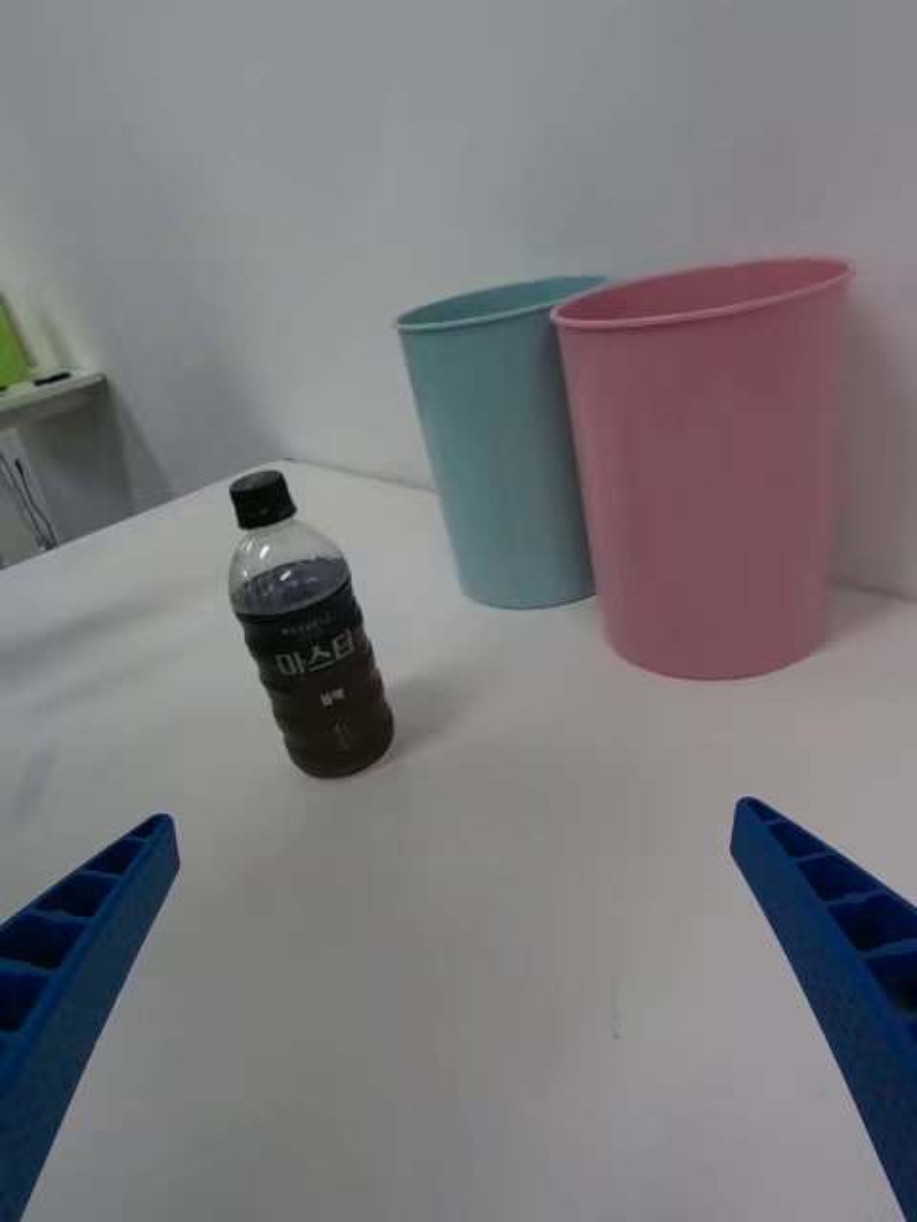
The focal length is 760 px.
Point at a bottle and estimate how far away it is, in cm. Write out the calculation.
Position in the image: (316, 640)
Edge pixels: (251, 471), (352, 774)
Size in the image = √((352 − 251)² + (774 − 471)²) = 319 px
Real size ≈ 18.6 cm
Distance from the camera = focal length × real size / size in the image = 760 × 18.6 / 319 = 44.3 cm
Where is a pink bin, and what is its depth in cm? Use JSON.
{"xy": [711, 468], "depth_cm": 40.4}
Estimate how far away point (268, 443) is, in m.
1.153
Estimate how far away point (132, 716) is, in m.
0.568
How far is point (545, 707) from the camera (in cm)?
47.9
